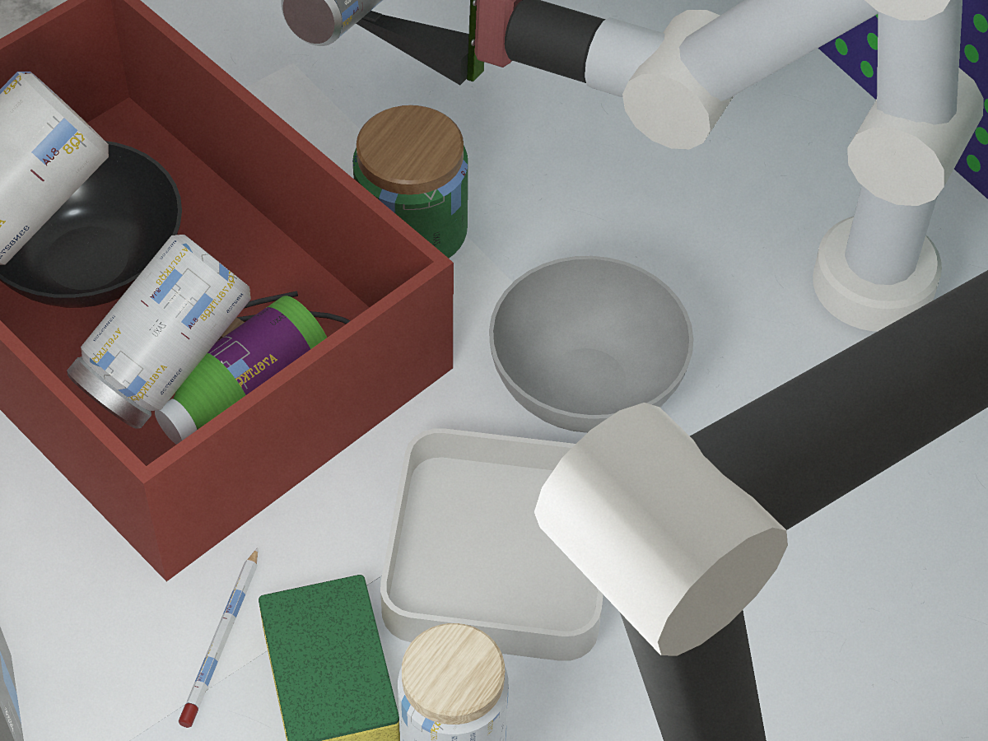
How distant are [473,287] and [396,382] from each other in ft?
0.419

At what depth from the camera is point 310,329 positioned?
135.1cm

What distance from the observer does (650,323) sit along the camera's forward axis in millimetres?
1400

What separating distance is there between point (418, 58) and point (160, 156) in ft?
0.710

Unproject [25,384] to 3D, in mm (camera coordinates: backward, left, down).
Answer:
(-1278, 307, 9)

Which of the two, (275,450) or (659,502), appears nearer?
(659,502)

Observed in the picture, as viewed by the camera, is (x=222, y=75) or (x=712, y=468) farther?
(x=222, y=75)

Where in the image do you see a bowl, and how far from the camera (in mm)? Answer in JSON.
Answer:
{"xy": [100, 235], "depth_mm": 1463}

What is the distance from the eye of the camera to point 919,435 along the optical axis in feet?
2.376

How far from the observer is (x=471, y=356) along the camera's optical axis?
1.410m

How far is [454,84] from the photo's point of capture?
5.160 ft

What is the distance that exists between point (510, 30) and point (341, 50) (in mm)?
218

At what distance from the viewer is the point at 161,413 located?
4.340 feet

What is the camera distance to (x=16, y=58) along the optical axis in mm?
1436

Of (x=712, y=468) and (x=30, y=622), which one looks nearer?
(x=712, y=468)

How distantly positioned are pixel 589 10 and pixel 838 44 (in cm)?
20.8

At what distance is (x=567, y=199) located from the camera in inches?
59.14

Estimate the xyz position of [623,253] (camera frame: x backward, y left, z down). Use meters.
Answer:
(-1.471, -0.098, -0.088)
